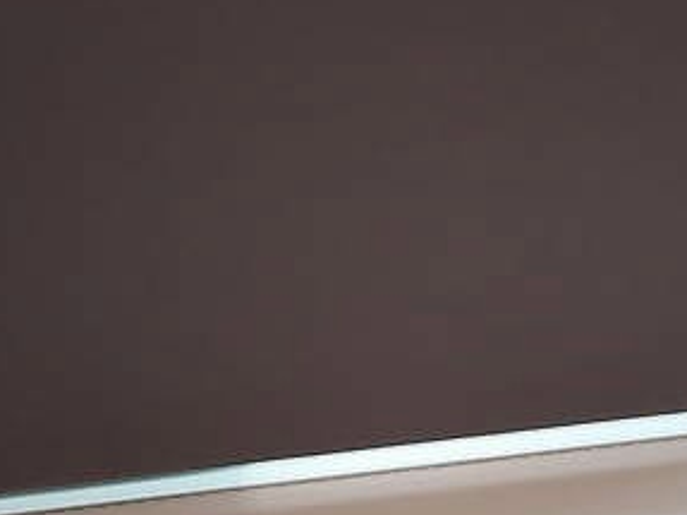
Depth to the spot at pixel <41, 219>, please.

61.4 centimetres

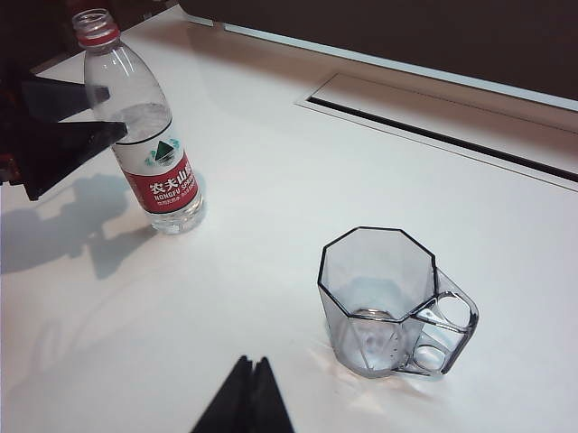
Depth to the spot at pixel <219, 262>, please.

42.6 centimetres

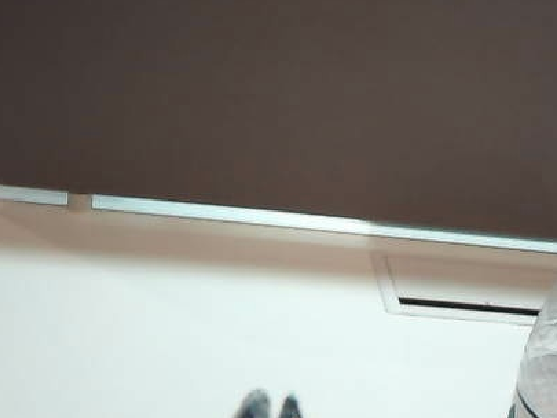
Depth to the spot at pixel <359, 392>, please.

44.4 centimetres

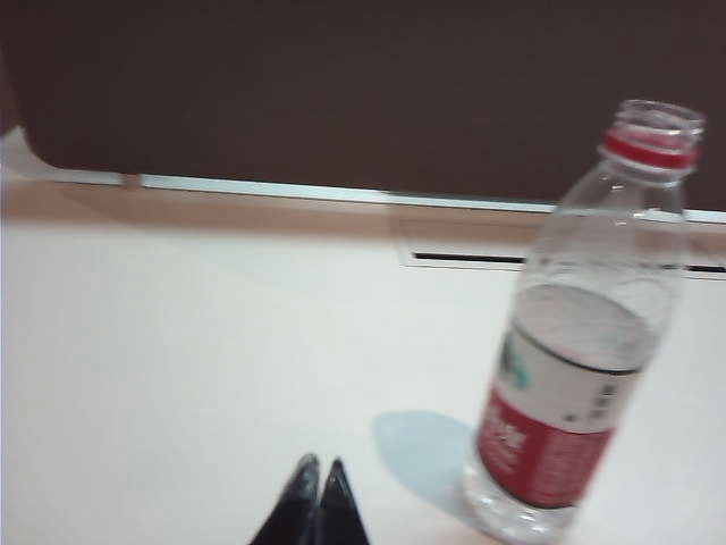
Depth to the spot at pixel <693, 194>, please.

68.3 centimetres

